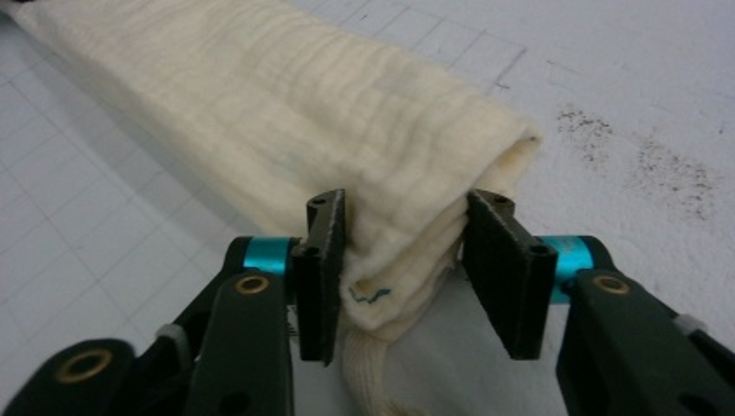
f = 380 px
**Question:** How far from the camera would you say the point at (437, 316) is, in cm? Digits only.
**Answer:** 9.9

**Question:** How far from the camera would you say the point at (507, 37) is, in cm? Digits only.
**Answer:** 15.6

**Question:** How far from the camera would you say the point at (605, 231) is, in cm? Digits only.
**Answer:** 10.8

